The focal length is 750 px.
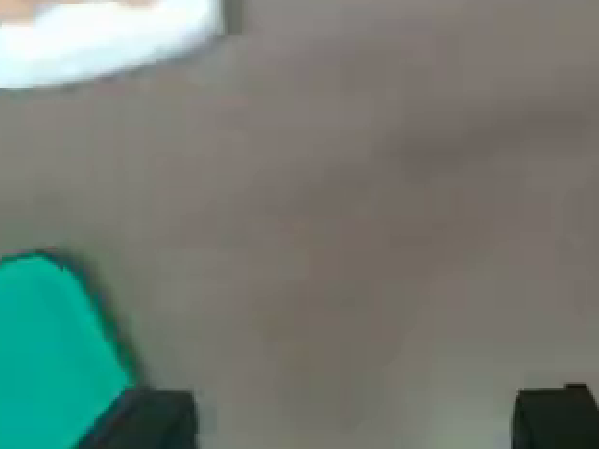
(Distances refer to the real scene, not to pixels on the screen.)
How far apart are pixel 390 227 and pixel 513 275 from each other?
10.6 centimetres

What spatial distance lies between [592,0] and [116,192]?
14.56 inches

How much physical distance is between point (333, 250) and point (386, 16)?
0.603 ft

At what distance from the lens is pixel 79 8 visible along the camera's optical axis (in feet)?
1.639

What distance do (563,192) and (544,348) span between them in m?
0.139

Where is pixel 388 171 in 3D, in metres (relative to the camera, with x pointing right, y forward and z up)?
(0.066, 0.544, 0.039)

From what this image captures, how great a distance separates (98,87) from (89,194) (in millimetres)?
84

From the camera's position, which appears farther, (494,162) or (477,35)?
(494,162)

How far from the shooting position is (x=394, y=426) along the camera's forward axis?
644 mm

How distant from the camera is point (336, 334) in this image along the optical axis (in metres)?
0.609

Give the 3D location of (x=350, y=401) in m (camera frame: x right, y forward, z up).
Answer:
(0.044, 0.637, -0.148)

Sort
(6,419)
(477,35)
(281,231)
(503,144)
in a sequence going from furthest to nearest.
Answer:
1. (6,419)
2. (281,231)
3. (503,144)
4. (477,35)

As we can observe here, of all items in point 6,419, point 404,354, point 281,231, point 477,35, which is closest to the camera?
point 477,35

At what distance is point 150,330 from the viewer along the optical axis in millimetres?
624

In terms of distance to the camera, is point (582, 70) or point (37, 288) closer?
point (582, 70)

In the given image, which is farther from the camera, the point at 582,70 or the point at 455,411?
the point at 455,411

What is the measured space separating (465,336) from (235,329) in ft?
0.608

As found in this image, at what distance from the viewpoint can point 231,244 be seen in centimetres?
58.3

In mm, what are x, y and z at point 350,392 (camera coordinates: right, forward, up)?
(44, 632, -139)

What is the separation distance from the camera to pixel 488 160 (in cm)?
53.2

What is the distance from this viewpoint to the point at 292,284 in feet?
1.946

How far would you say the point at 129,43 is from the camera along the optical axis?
0.504 metres

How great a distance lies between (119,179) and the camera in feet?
1.867
